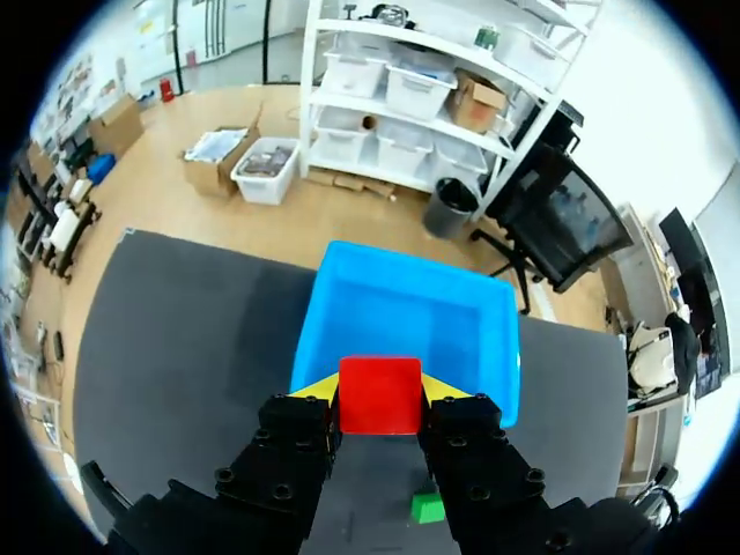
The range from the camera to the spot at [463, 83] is 82 cm.
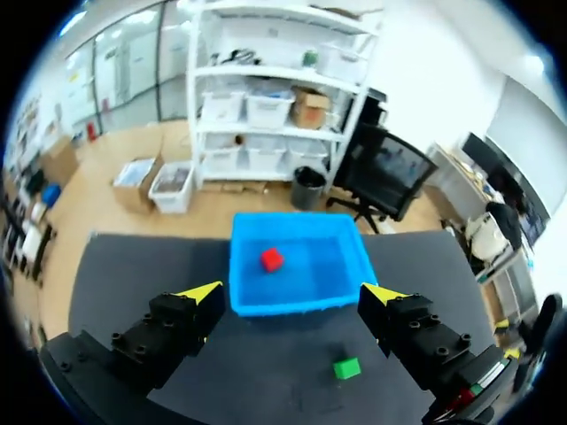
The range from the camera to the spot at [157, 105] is 206 cm.
